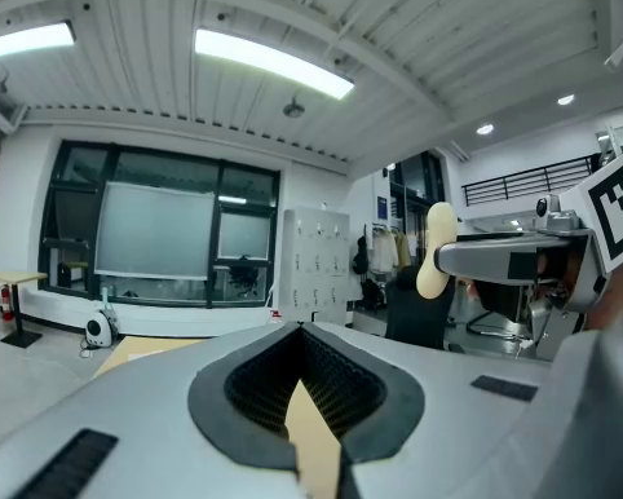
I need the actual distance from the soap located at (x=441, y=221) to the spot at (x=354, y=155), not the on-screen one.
About 3.28 m, straight-line.

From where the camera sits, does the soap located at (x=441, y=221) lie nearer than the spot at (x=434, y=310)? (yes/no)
Yes

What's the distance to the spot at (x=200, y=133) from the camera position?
It's about 2.04 m away.

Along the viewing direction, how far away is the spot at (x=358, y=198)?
About 3.45 m from the camera.

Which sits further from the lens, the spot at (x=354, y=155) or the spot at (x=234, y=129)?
The spot at (x=354, y=155) is the more distant one.

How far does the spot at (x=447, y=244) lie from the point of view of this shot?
Depth: 0.14 m.

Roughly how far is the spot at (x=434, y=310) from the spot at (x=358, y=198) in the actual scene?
2.58 m

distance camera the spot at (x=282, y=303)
Around 2.51 m.

